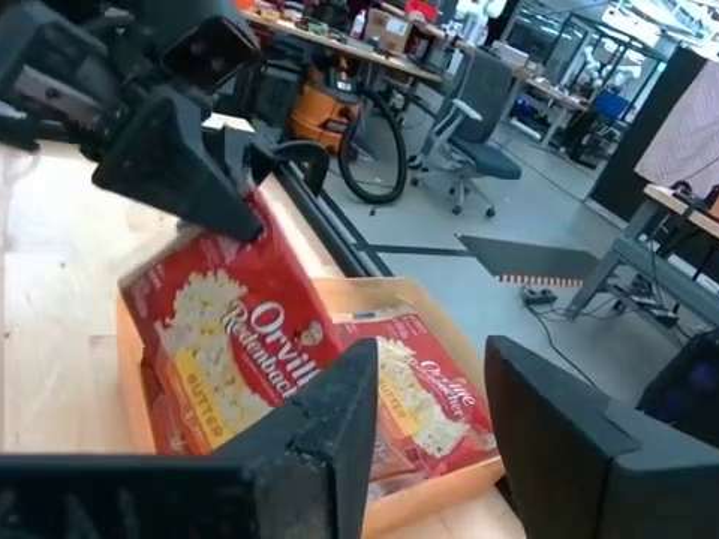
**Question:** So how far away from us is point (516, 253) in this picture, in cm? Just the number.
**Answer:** 313.1

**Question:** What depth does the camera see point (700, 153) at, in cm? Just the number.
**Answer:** 396.0

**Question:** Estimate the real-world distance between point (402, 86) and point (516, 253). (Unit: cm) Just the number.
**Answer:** 158.1

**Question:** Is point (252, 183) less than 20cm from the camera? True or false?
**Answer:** false

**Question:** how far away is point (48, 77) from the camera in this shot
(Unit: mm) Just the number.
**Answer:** 199

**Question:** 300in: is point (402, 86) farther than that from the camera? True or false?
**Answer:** false

